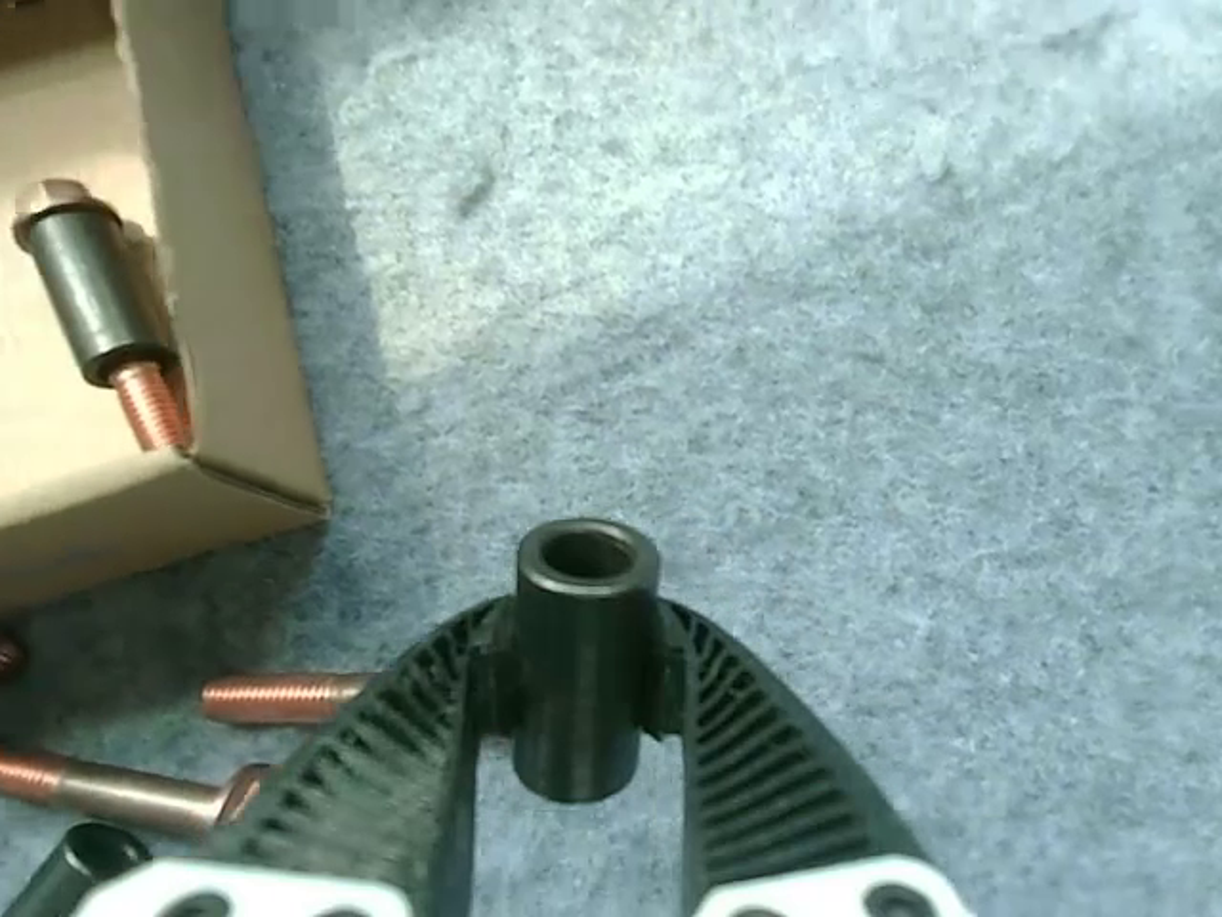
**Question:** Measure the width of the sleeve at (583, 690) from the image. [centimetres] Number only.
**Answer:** 1.9

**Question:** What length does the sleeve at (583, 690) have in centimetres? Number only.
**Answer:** 3.9

